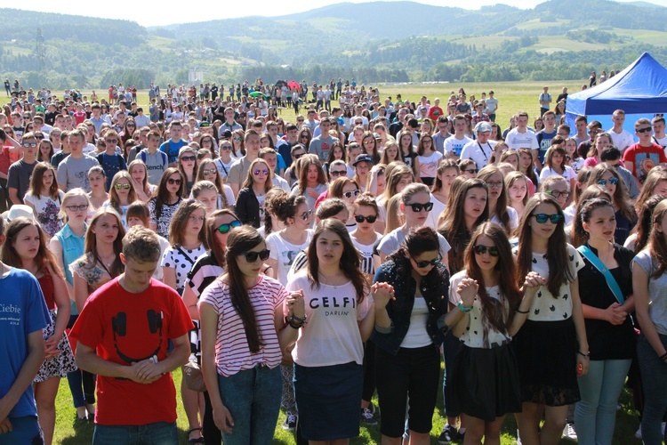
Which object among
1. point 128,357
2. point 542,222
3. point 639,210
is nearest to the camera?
point 128,357

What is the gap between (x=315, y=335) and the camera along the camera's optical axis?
4.19 m

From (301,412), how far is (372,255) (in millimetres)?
1571

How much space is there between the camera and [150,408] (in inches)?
150

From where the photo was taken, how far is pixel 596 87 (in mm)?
17719

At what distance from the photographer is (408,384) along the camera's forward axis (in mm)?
4375

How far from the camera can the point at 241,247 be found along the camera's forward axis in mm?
3908

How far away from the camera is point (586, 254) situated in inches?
185

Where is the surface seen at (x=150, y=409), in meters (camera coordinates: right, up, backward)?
(-1.06, -1.09, -3.82)

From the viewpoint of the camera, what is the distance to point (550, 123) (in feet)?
42.1

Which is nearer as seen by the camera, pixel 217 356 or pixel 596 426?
pixel 217 356

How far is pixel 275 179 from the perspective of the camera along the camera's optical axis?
8.46 meters

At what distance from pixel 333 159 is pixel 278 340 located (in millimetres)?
6885

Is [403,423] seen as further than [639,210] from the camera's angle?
No

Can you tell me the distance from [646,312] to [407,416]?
1836 millimetres

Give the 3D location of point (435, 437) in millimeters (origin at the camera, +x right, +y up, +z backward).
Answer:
(830, -1752, -5371)

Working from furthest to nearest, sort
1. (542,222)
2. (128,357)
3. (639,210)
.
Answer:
(639,210) → (542,222) → (128,357)

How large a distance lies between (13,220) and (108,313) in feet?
4.65

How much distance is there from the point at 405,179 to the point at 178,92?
45127 mm

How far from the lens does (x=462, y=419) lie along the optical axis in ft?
15.1

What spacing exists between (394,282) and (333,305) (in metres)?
0.44

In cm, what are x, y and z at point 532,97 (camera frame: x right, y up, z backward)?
(1627, 1023, -5391)

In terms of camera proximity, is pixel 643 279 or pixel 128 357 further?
pixel 643 279
